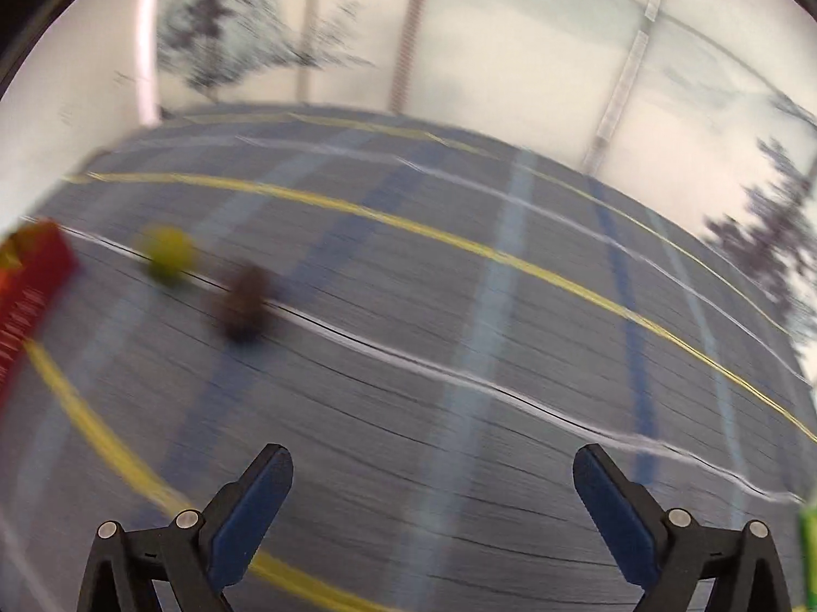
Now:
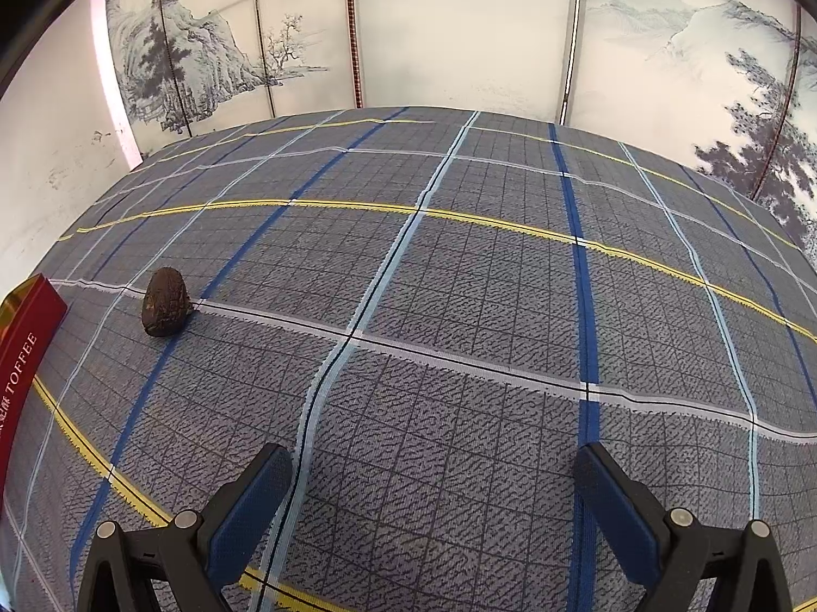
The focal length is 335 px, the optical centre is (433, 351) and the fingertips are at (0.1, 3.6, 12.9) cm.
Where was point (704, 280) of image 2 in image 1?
[712, 359]
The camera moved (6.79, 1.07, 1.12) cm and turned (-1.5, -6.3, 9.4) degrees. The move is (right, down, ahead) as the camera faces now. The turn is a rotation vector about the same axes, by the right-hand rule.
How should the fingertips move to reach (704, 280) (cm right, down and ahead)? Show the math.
Match in image 1: (712, 359)
Lens distortion: too large to triangulate
Depth ≈ 17.6 cm
Right of the camera ≈ 19.3 cm
Down from the camera ≈ -5.1 cm
Offset = (right, down, depth) − fingertips = (19.3, -5.1, 17.6) − (0.1, 3.6, 12.9) = (19.2, -8.7, 4.7) cm
Between the fingers? no
